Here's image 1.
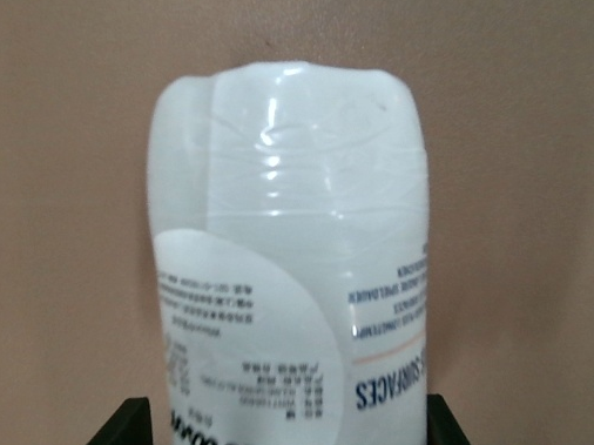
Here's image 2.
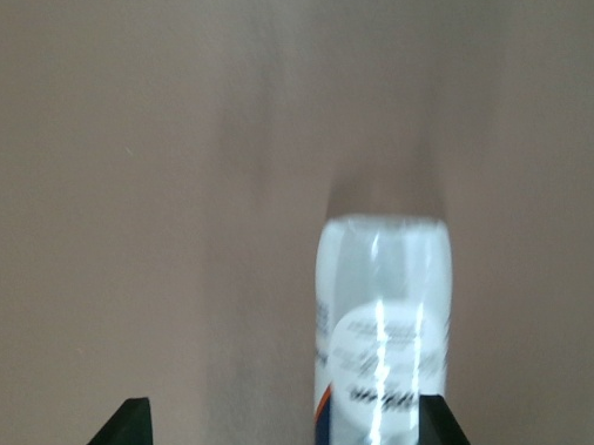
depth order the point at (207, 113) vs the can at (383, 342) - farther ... The point at (207, 113).
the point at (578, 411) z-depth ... 29.6 cm.
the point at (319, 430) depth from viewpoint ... 24.9 cm.
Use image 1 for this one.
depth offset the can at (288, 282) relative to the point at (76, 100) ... -7.7 cm.
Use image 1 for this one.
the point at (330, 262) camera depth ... 9.7 cm.
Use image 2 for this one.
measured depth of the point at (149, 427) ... 14.8 cm.
